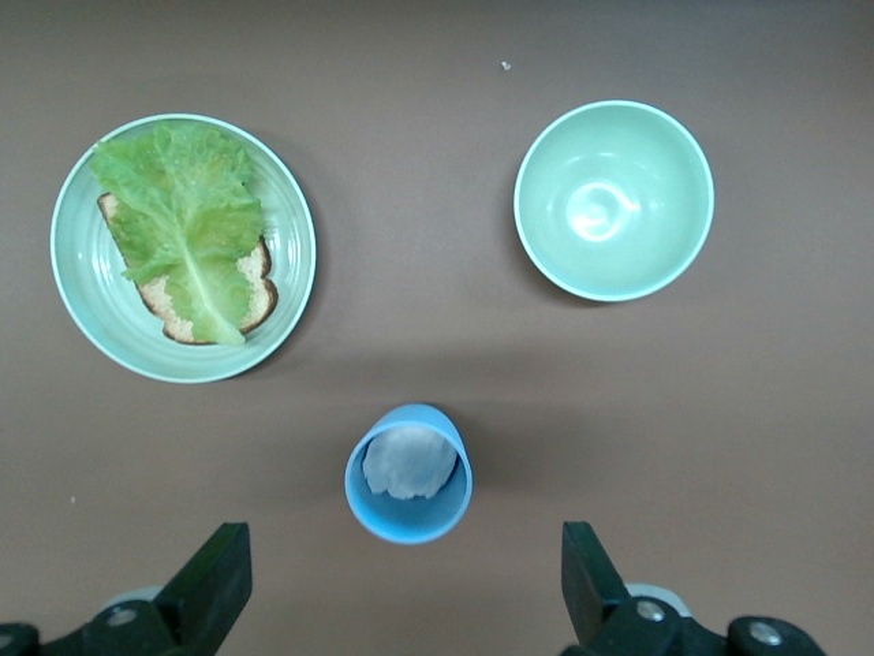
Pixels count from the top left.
The blue cup and the green plate @ (104,304): which one is farther from the gripper's fingertips?
Answer:
the green plate
Moving the green plate @ (104,304) horizontally to reach the green bowl @ (615,183): right or left?
Answer:
right
relative to the green bowl @ (615,183), is the green plate @ (104,304) down or up in the photo
Answer:
down
If the gripper were moved 500mm forward, would its fingertips pass beyond the green bowl @ (615,183)?
Answer:
yep
